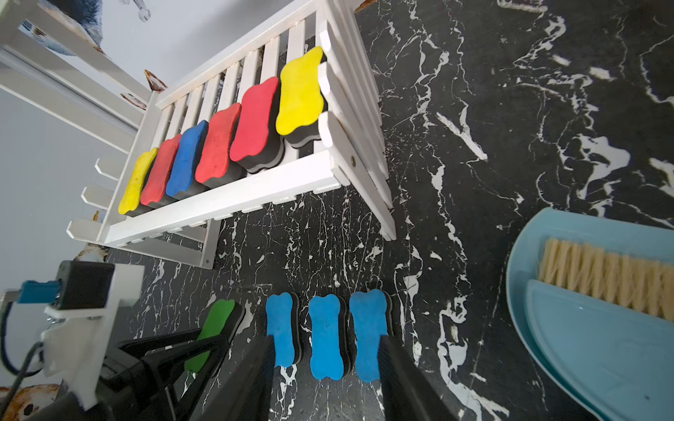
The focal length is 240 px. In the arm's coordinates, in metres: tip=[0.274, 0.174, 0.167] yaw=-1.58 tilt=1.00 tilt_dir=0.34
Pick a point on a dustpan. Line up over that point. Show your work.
Dustpan: at (601, 363)
Where the gripper would land: (405, 340)
Offset right in the image ≈ 0.124 m
Offset up in the image ≈ -0.010 m
Image right, in the arm's axes = (cos(yaw), sin(yaw)) = (cos(-1.58), sin(-1.58)) = (-0.009, -1.000)
Image up, in the arm's axes = (-sin(yaw), cos(yaw)) = (1.000, -0.009)
Move = offset right × image right + offset up × image up = 0.124 × (-0.009, -1.000) + (-0.010) × (1.000, -0.009) = (-0.011, -0.124) m
New position = tip + move = (0.274, 0.174) + (-0.011, -0.124) = (0.263, 0.050) m
Length of the move = √((-0.011)² + (-0.124)²) = 0.124 m
Lined up to begin with (within 0.02 m)? 0.124 ≥ 0.02, so no
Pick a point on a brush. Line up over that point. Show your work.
Brush: at (601, 278)
Where the gripper would land: (405, 340)
Offset right in the image ≈ 0.143 m
Offset up in the image ≈ 0.040 m
Image right, in the arm's axes = (cos(yaw), sin(yaw)) = (cos(-1.58), sin(-1.58)) = (-0.009, -1.000)
Image up, in the arm's axes = (-sin(yaw), cos(yaw)) = (1.000, -0.009)
Move = offset right × image right + offset up × image up = 0.143 × (-0.009, -1.000) + 0.040 × (1.000, -0.009) = (0.039, -0.143) m
New position = tip + move = (0.274, 0.174) + (0.039, -0.143) = (0.313, 0.031) m
Length of the move = √(0.039² + (-0.143)²) = 0.148 m
Lined up to begin with (within 0.02 m)? 0.148 ≥ 0.02, so no
